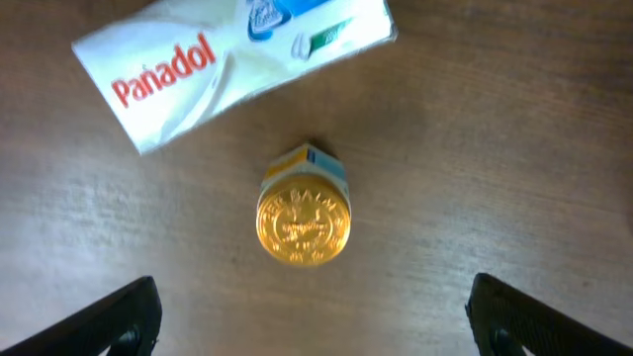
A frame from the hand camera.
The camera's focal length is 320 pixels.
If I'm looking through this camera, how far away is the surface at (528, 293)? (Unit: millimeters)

205

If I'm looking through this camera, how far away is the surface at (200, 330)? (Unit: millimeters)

218

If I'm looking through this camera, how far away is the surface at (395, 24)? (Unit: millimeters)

150

